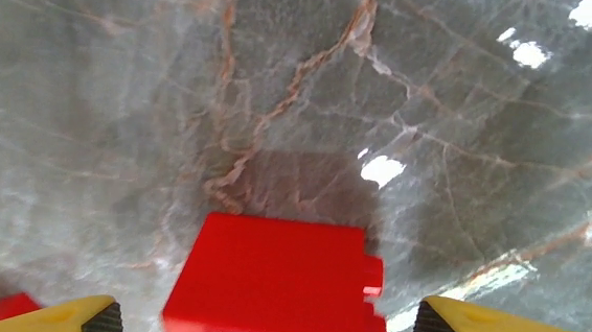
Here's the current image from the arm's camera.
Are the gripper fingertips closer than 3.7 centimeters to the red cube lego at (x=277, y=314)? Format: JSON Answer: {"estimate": true}
